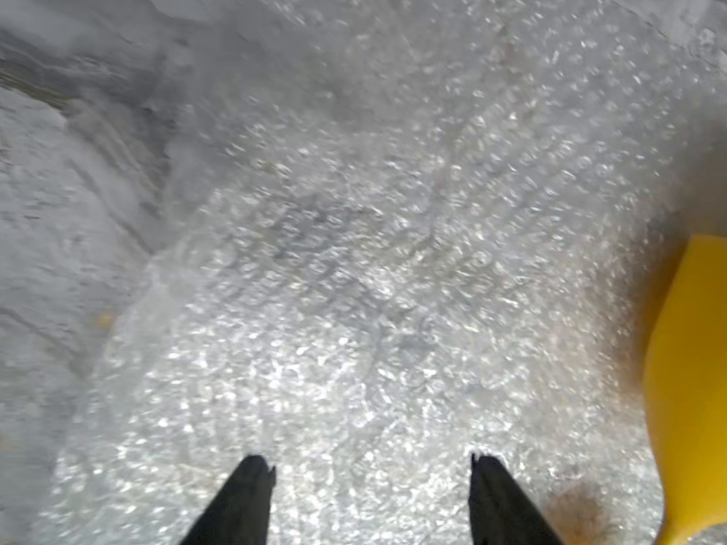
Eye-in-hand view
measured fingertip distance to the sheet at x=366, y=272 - 4.2 inches
